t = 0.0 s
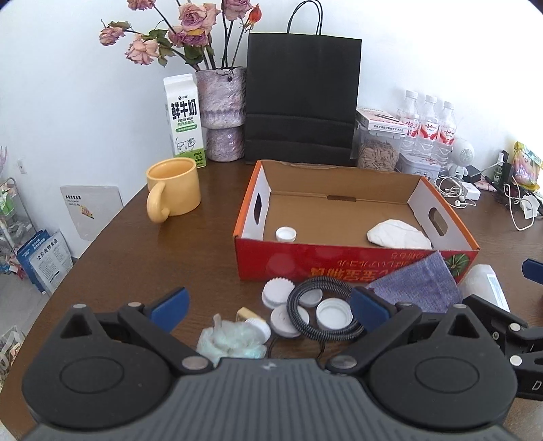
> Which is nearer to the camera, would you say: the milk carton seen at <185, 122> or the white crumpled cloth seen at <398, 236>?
The white crumpled cloth
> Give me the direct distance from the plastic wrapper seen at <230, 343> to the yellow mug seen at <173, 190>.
Roughly 29.1 cm
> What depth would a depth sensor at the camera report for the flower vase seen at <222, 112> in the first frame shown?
Roughly 54.2 cm
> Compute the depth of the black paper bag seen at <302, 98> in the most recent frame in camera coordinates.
Roughly 51.2 cm
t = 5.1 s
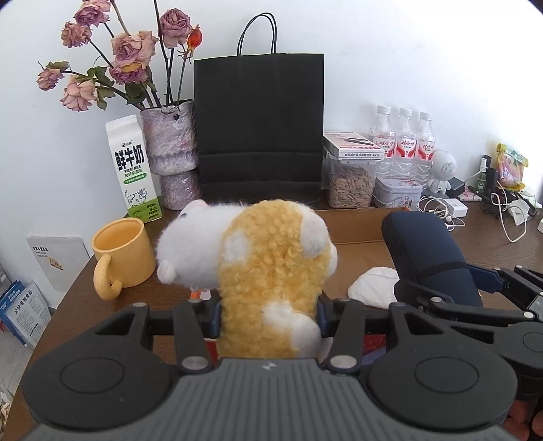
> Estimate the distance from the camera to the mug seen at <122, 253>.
Roughly 31.8 cm
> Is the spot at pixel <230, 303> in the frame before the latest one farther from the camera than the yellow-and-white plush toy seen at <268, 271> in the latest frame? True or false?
True
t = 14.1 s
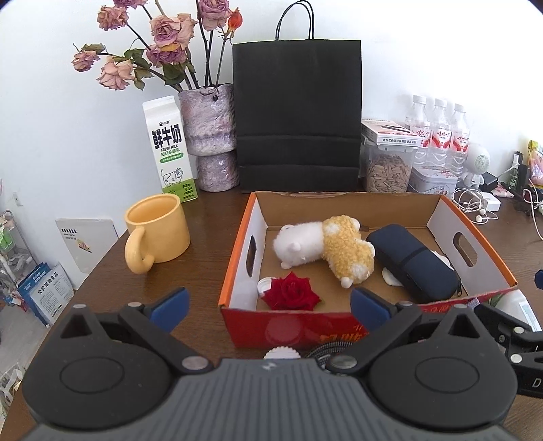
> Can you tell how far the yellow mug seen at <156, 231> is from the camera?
Roughly 34.0 cm
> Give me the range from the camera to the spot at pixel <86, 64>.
Roughly 35.5 cm
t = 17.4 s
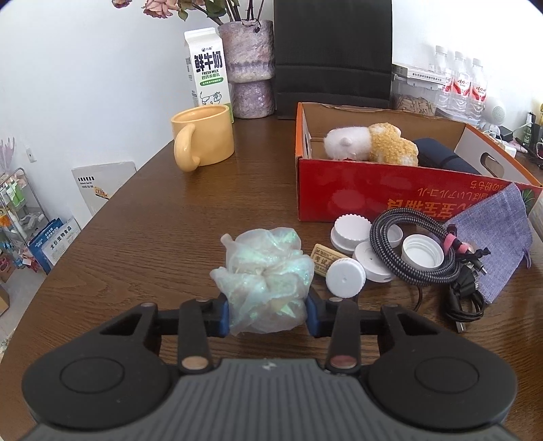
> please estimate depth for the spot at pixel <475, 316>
Roughly 13.5 cm
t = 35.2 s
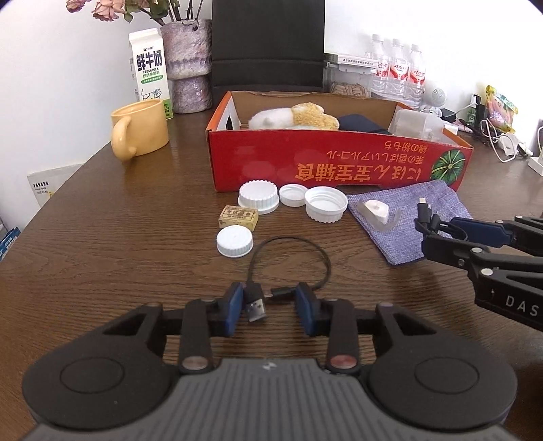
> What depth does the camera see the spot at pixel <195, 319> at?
Roughly 8.3 cm
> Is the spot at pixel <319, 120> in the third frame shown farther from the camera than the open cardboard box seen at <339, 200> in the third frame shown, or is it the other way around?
The spot at pixel <319, 120> in the third frame shown
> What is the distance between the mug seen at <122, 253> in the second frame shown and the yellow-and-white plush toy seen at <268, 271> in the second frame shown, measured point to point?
Roughly 30.0 cm
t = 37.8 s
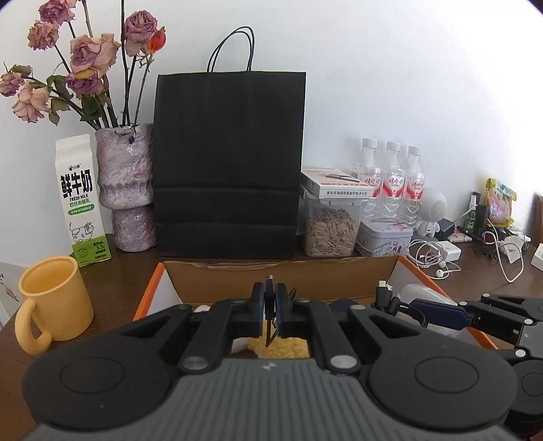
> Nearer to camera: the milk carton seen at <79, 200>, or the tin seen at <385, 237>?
The milk carton
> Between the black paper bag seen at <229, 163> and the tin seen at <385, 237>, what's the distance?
Roughly 31.6 cm
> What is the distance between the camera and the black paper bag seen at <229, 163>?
Roughly 40.4 cm
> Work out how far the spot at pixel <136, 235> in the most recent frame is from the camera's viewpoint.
Roughly 43.9 cm
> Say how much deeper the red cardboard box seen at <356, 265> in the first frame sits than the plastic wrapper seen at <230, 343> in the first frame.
Roughly 8.4 cm
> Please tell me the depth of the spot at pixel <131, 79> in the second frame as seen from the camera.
Roughly 33.8 cm
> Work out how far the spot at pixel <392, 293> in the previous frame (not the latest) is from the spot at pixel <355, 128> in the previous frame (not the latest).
Roughly 26.4 cm
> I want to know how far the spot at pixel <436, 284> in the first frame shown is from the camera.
Roughly 26.1 cm
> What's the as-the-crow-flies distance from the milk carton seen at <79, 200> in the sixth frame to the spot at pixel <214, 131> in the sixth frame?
Roughly 26.4 cm
